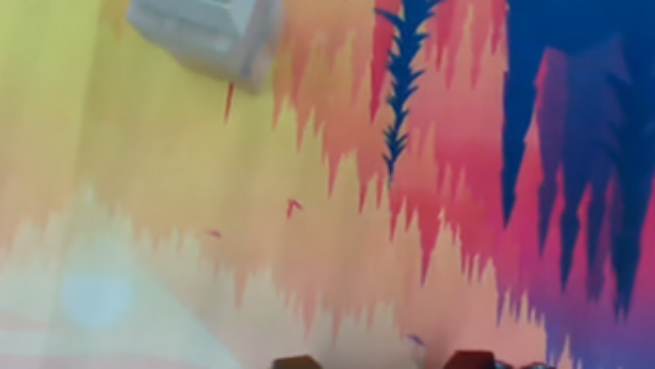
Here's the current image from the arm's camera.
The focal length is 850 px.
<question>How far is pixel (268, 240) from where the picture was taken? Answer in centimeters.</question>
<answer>Pixel (268, 240) sits about 29.0 centimeters away.</answer>
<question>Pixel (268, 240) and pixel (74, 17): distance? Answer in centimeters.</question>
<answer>I'd say 10.1 centimeters.</answer>
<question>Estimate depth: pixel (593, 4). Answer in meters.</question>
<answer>0.294 meters, roughly.</answer>
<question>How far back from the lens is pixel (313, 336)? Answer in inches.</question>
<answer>11.3 inches.</answer>
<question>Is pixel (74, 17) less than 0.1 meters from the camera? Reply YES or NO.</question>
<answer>NO</answer>
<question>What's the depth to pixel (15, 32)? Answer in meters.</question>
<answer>Pixel (15, 32) sits about 0.296 meters away.</answer>
